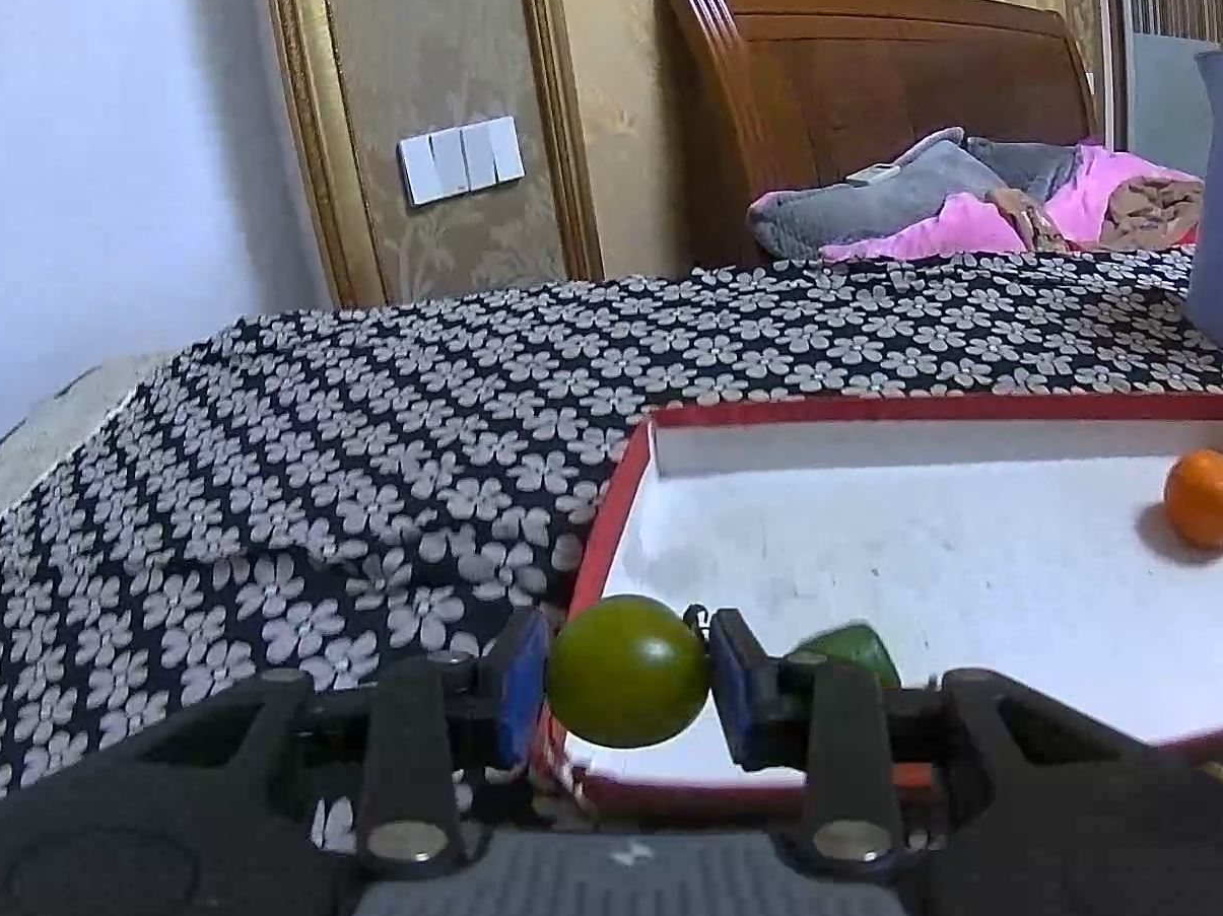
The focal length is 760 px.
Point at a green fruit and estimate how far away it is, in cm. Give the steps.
Position in the image: (629, 680)
Edge pixels: (627, 595), (627, 747)
Apparent span = 747 - 595 = 152 px
Physical span: about 2.7 cm
Depth = focal length * physical span / apparent span = 760 * 2.7 / 152 = 13.5 cm
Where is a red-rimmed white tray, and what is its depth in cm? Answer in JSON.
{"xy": [1001, 533], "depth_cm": 28.7}
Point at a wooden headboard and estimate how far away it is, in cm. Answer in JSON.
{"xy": [804, 80], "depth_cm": 121.3}
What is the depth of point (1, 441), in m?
0.56
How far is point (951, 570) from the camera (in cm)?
27.5
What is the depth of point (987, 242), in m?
0.93
